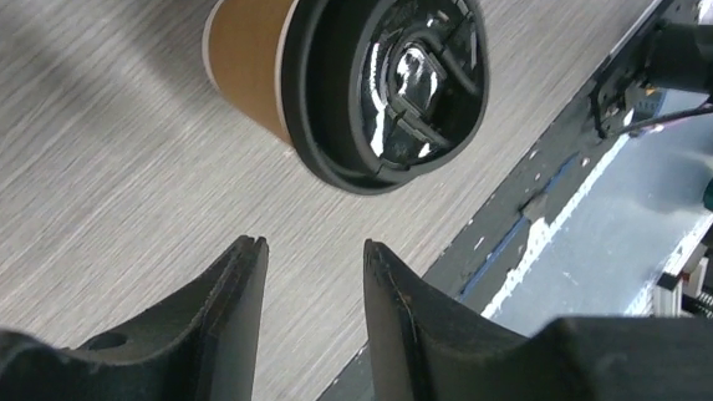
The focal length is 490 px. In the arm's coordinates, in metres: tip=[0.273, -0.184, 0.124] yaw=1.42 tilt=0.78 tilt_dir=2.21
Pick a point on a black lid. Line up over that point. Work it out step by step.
Black lid: at (386, 55)
Going straight down, the gripper lands at: (178, 157)
Offset right in the image ≈ 0.032 m
Offset up in the image ≈ 0.054 m
Image right, in the arm's axes = (cos(yaw), sin(yaw)) = (cos(1.42), sin(1.42)) = (0.150, 0.989)
Image up, in the arm's axes = (-sin(yaw), cos(yaw)) = (-0.989, 0.150)
Move = offset right × image right + offset up × image up = 0.032 × (0.150, 0.989) + 0.054 × (-0.989, 0.150) = (-0.049, 0.040) m
Goal = tip + move = (0.273, -0.184) + (-0.049, 0.040) = (0.224, -0.144) m
Length of the move = √((-0.049)² + 0.040²) = 0.063 m
Lined up before the move (within 0.02 m)? 0.063 ≥ 0.02, so no
